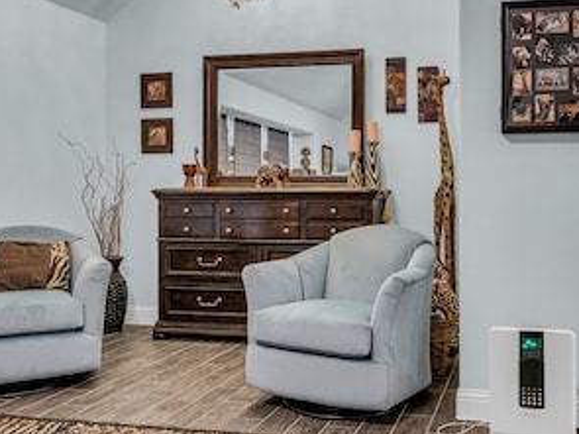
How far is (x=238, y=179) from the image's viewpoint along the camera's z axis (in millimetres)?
5447

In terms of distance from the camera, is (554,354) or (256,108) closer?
(554,354)

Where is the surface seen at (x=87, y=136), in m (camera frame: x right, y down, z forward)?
(-1.55, -0.64, 5.65)

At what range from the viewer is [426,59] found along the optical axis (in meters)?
4.87

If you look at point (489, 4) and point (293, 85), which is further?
point (293, 85)

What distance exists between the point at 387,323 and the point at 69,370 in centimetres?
183

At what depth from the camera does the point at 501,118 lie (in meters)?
2.99

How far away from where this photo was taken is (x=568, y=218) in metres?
2.92

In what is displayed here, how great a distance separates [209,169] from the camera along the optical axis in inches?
215

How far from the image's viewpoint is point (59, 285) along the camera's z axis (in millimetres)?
4314

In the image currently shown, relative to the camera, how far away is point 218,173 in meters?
5.48

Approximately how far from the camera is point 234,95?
17.9 ft

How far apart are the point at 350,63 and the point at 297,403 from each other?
2628 millimetres

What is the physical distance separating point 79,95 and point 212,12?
1.20 metres

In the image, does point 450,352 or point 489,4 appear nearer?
point 489,4

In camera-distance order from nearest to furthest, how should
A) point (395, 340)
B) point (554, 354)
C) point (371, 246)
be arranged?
1. point (554, 354)
2. point (395, 340)
3. point (371, 246)

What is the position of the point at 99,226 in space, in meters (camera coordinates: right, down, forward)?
(-1.46, 0.06, 5.71)

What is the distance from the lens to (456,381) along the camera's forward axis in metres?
3.75

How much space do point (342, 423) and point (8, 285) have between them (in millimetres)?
2147

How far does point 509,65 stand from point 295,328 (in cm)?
159

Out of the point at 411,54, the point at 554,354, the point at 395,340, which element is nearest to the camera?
the point at 554,354

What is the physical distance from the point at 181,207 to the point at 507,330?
2.99m

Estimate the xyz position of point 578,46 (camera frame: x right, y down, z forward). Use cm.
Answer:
(127, -75, 282)
